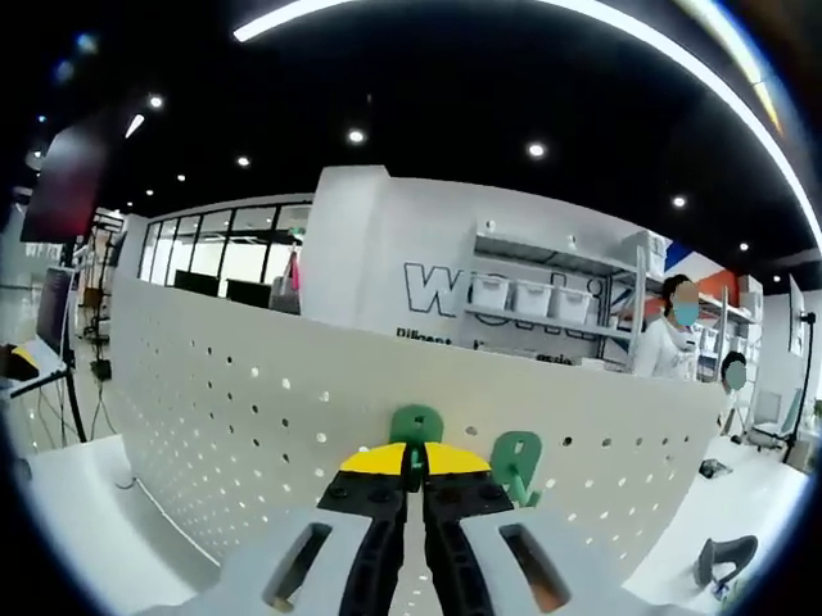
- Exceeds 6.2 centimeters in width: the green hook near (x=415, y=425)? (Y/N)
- N.
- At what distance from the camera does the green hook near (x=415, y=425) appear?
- Measured from the camera, the green hook near (x=415, y=425) is 4.9 inches away.
